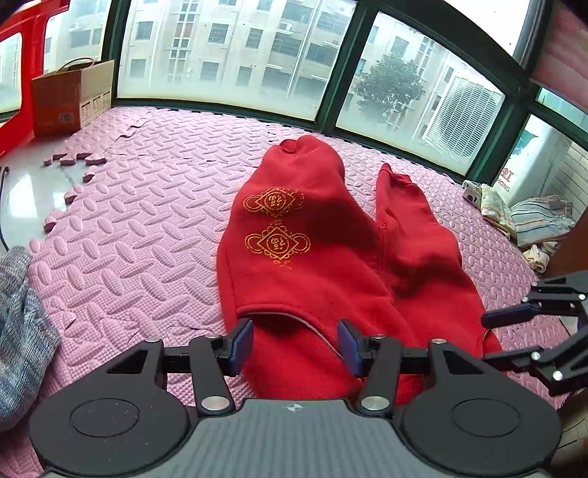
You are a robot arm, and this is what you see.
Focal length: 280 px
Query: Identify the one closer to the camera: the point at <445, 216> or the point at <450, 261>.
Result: That's the point at <450, 261>.
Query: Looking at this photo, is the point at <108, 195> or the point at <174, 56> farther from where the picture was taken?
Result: The point at <174, 56>, it's more distant.
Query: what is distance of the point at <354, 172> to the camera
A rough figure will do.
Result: 20 inches.
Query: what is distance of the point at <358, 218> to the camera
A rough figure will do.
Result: The camera is 10 inches from the point at <358, 218>.
